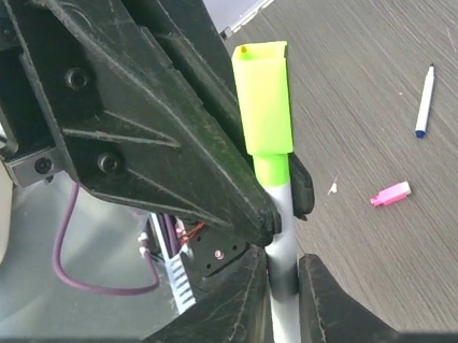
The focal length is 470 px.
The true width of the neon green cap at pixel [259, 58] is 1 centimetre.
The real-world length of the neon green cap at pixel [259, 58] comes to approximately 4 centimetres.
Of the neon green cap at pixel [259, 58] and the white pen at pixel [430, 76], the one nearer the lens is the neon green cap.
